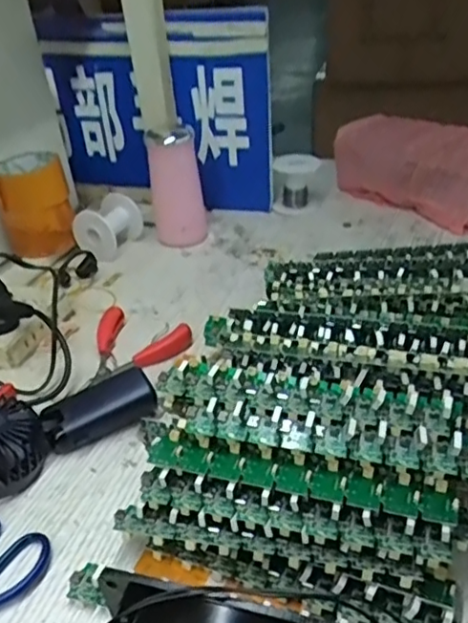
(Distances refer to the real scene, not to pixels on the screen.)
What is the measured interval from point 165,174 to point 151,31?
0.518ft

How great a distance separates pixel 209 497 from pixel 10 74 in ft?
2.056

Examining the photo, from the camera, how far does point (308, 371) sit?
44.0 centimetres

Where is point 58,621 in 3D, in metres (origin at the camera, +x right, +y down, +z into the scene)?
(-0.109, 0.193, 0.369)

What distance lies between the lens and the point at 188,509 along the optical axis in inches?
15.30

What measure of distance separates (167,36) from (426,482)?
591mm

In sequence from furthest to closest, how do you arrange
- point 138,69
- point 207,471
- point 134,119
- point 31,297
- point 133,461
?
point 134,119, point 138,69, point 31,297, point 133,461, point 207,471

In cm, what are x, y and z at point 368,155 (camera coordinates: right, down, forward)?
(16.8, -19.4, 78.9)

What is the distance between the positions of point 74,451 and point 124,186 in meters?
0.470

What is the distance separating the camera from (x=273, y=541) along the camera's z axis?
37.5 centimetres

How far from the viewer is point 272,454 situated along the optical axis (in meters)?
0.400

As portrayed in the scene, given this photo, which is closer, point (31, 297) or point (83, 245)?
point (31, 297)

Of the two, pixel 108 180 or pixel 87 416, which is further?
pixel 108 180

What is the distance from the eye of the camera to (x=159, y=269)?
0.725 m

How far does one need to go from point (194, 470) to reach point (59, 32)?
621 mm

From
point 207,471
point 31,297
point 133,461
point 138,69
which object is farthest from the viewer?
point 138,69

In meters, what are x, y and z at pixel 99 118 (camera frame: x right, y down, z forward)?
(-0.178, -0.254, 0.832)

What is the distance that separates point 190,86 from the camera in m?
0.767

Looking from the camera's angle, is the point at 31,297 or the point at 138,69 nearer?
the point at 31,297

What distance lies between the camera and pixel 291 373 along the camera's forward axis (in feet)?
1.426

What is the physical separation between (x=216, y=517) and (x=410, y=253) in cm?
40.7

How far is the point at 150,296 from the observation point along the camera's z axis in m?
0.674

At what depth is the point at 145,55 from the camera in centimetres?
72.8
